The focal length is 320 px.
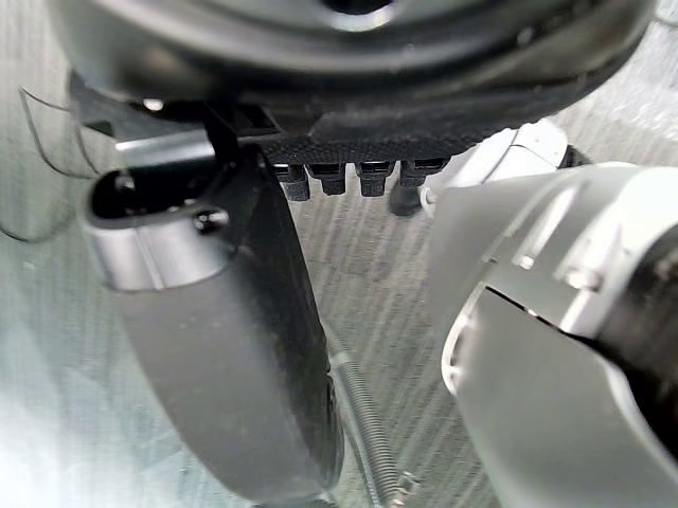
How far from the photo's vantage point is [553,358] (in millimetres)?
109

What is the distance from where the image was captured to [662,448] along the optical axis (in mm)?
77

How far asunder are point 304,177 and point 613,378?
11.2cm

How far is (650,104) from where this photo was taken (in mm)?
477

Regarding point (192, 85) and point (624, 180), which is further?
point (624, 180)

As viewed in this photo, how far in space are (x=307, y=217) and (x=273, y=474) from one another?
1.980ft

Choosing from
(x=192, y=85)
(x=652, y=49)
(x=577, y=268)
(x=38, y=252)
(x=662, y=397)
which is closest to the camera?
(x=192, y=85)

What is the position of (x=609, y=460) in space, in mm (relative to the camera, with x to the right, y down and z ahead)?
(73, 56, 86)

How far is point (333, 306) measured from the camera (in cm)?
68.9

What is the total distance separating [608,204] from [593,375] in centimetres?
6.2

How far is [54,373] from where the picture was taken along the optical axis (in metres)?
0.96

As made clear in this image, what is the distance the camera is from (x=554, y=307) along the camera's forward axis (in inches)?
4.60

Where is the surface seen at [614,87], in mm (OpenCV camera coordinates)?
(417, -264, 483)

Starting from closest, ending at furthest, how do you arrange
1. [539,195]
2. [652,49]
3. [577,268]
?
[577,268], [539,195], [652,49]

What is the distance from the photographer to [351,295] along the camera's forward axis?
2.203 feet

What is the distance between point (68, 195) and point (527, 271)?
39.41 inches

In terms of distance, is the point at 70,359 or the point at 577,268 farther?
the point at 70,359

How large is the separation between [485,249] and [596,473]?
0.10 metres

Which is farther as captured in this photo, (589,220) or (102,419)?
(102,419)

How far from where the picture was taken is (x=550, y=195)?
0.14m

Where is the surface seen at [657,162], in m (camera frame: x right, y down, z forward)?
(0.493, -0.152, 0.494)

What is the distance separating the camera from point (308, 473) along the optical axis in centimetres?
6.5
